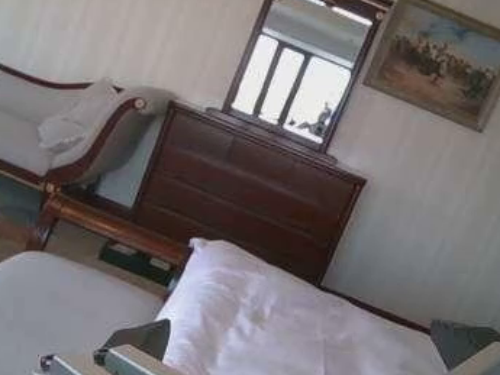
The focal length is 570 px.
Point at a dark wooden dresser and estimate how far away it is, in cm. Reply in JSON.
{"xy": [221, 181], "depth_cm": 314.4}
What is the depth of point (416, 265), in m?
3.661
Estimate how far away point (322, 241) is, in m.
3.188
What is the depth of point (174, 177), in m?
3.147
